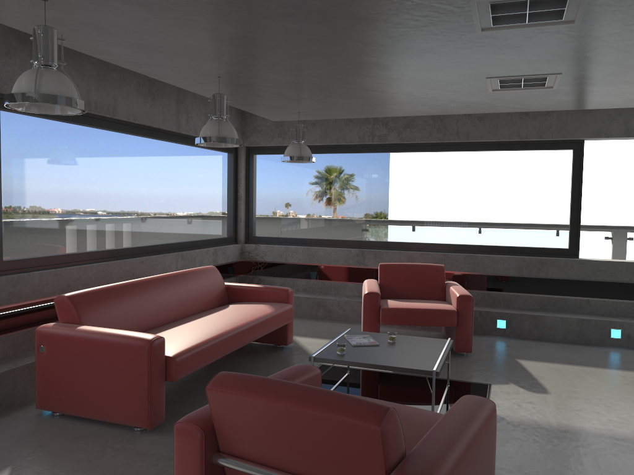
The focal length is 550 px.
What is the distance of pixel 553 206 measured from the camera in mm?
7071

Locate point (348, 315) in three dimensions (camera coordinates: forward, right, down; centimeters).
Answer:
(748, 43, 107)

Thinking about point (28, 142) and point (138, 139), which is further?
point (138, 139)

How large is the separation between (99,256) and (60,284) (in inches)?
25.4

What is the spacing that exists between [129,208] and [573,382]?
16.0 ft

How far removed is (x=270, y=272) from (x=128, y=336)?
14.8ft

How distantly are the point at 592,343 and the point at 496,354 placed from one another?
1.39m

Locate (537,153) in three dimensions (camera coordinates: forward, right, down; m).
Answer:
(7.10, 2.86, -1.09)

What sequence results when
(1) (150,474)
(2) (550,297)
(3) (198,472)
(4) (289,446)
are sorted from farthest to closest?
1. (2) (550,297)
2. (1) (150,474)
3. (3) (198,472)
4. (4) (289,446)

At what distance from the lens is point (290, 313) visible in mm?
5843

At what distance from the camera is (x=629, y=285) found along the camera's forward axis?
6.66 metres

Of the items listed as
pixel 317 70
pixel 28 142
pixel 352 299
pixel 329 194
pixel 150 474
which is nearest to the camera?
pixel 150 474

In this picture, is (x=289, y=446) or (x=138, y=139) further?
(x=138, y=139)

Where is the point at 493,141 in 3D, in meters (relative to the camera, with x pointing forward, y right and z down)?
(7.21, 2.31, -1.26)

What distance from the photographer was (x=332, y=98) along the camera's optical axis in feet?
17.6

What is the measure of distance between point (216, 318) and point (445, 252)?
3.61 m

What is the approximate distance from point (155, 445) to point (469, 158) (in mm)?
5474

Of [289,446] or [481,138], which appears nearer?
[289,446]

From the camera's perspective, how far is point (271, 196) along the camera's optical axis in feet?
27.6

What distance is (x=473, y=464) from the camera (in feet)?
7.39

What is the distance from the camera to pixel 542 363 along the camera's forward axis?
566 cm

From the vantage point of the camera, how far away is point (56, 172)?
514cm

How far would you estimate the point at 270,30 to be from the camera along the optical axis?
330 cm
